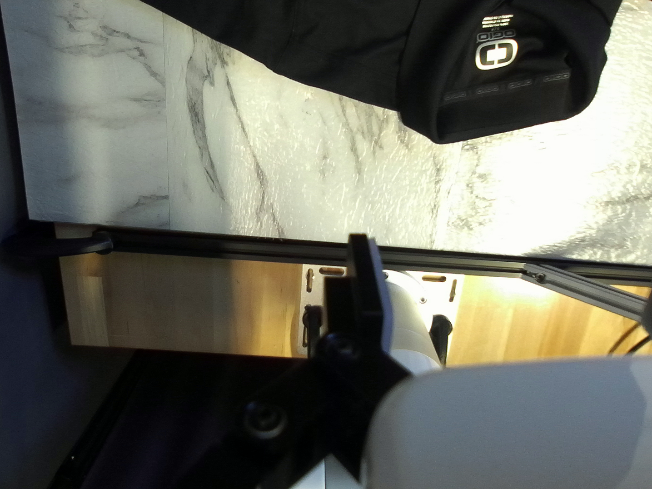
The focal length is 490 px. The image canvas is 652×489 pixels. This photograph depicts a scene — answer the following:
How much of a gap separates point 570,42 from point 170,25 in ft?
1.224

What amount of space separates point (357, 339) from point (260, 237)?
1.489 feet

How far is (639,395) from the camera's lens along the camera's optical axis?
0.236 feet

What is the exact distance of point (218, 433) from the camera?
78.6 centimetres

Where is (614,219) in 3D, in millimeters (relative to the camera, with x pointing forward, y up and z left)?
(547, 27, -313)

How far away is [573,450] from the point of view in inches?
2.52

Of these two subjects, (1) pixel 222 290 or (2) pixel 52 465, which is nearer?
(1) pixel 222 290

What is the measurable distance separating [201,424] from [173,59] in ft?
1.901

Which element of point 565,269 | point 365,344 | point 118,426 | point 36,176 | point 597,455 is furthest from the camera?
point 118,426

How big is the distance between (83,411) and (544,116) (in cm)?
74.3

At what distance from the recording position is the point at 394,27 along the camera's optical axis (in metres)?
0.474

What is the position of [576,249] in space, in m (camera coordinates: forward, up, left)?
(0.559, -0.006, -0.279)

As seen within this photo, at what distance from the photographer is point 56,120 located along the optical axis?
1.643 feet

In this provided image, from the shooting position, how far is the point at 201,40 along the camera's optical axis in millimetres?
478

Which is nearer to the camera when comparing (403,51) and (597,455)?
(597,455)

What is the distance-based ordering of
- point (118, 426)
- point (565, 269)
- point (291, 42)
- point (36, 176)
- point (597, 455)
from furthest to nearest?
point (118, 426) → point (565, 269) → point (36, 176) → point (291, 42) → point (597, 455)

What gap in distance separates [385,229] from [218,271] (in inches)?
7.84

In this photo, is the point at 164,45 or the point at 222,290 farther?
the point at 222,290

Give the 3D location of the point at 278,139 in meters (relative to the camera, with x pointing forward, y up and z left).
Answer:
(0.513, 0.109, 0.050)

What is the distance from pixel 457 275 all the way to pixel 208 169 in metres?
0.302

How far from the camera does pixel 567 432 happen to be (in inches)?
2.61

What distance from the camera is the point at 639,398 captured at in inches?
2.81

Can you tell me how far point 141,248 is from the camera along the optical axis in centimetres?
54.1
